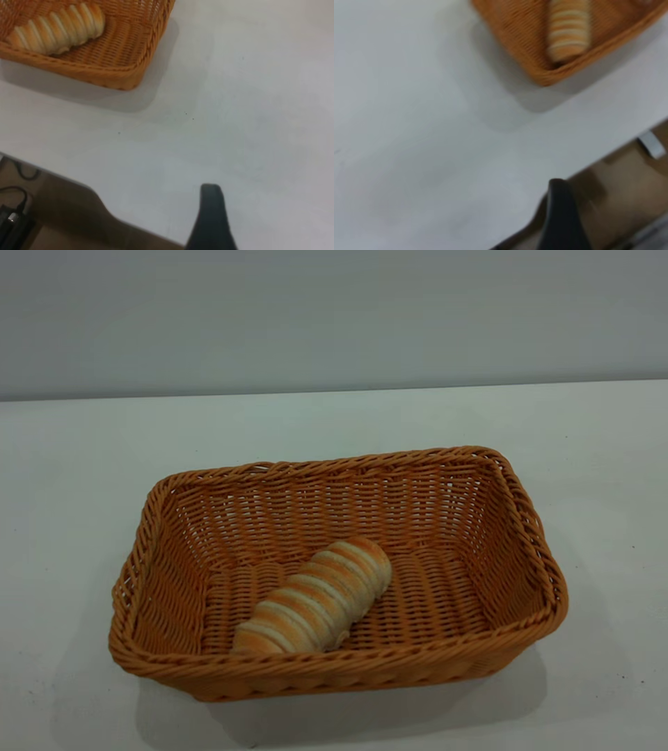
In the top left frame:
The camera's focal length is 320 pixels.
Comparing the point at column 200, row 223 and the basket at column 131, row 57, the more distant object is the basket at column 131, row 57.
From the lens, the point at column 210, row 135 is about 0.462 m away.
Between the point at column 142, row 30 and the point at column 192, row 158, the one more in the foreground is the point at column 192, row 158.
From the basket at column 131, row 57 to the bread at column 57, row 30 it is 0.113 m.
